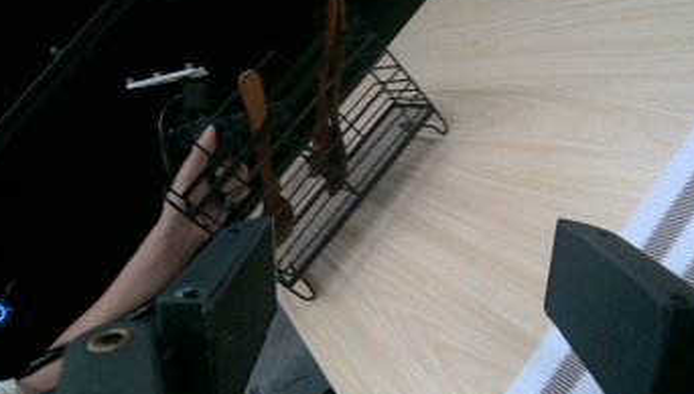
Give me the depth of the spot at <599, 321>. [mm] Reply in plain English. The estimated depth of the spot at <599, 321> from the camera is 78 mm.
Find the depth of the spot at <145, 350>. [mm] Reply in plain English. Relative to the camera, the spot at <145, 350> sits at a depth of 62 mm.
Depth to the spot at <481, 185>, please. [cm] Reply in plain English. The z-distance from the camera to the spot at <481, 185> is 32.3 cm.
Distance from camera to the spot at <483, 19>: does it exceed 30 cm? yes
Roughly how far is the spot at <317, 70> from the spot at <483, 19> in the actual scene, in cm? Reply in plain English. From the spot at <317, 70> to the spot at <483, 19> it is 26.5 cm.
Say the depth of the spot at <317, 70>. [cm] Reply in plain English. The spot at <317, 70> sits 34.1 cm from the camera.
